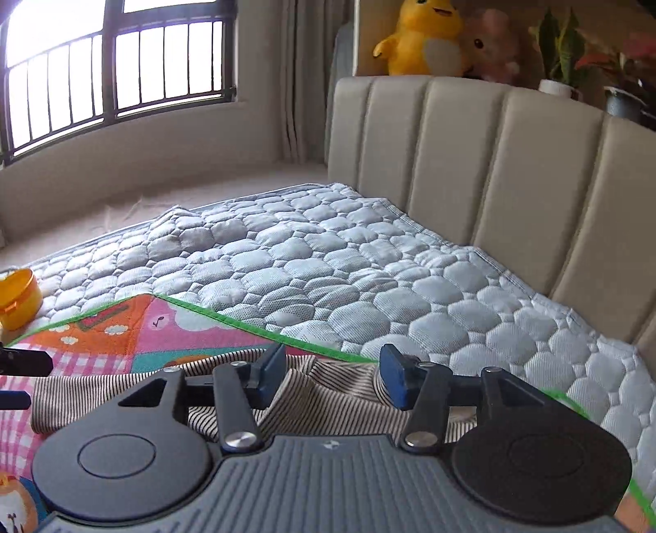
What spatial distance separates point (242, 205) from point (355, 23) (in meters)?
0.673

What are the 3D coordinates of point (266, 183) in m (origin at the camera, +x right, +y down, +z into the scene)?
(-0.277, -0.402, 1.244)

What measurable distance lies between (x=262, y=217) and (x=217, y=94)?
3.825ft

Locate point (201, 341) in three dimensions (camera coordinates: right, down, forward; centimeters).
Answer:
(-15.4, 7.5, 33.3)

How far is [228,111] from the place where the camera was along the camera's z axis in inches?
52.11

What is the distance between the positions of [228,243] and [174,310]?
0.230m

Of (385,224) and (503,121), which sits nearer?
(503,121)

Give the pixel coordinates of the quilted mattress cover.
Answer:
[328,267]

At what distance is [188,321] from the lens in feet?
1.181

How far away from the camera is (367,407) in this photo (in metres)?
0.246

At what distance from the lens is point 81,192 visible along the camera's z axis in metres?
1.088

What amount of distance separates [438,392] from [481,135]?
540 mm

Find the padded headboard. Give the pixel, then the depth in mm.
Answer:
(472, 156), 494 mm

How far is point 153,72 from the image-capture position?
1.053 meters

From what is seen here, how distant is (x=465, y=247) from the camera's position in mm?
545

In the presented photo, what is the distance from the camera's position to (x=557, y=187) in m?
0.370

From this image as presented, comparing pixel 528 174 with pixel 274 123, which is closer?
pixel 528 174

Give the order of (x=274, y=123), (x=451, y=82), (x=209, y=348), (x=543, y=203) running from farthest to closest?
(x=274, y=123)
(x=451, y=82)
(x=543, y=203)
(x=209, y=348)

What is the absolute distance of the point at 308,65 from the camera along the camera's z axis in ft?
4.317
